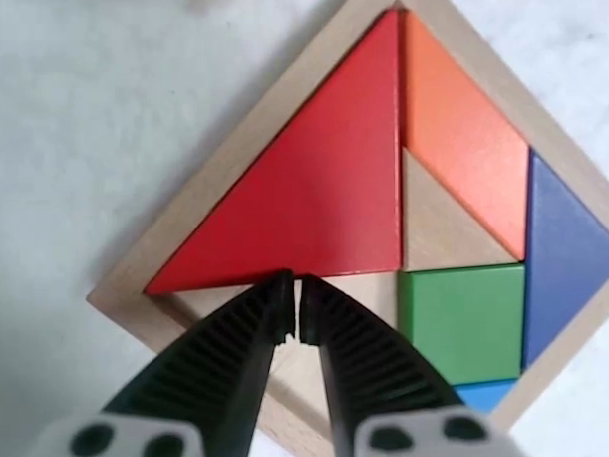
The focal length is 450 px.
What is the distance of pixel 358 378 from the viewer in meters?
0.09

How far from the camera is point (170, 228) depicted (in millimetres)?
117

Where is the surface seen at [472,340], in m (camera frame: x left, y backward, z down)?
(-0.049, -0.132, 0.032)

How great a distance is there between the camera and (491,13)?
0.419 feet

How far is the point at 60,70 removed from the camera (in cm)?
11.5

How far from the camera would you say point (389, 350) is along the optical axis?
0.10 metres

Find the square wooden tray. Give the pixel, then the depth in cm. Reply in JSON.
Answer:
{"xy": [118, 287], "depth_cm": 11.7}

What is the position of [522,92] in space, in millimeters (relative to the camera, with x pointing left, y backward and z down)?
(-60, -124, -37)

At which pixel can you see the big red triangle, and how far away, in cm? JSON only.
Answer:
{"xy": [316, 202], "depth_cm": 12.0}

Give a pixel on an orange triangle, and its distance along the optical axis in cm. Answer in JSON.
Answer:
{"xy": [456, 142], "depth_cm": 12.3}

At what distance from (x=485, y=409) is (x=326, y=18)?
0.397ft

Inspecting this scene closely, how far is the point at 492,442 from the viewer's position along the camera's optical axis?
7.2 cm

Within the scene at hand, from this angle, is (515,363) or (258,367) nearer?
(258,367)

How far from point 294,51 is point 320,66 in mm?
10

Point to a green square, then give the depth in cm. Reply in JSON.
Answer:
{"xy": [460, 322], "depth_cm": 13.1}

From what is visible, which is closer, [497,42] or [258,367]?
[258,367]

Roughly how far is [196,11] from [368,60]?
0.05 metres

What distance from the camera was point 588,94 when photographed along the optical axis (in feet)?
0.45

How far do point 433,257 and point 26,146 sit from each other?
0.366 feet

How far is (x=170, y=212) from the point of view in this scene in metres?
0.12

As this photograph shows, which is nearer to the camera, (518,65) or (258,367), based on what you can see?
(258,367)
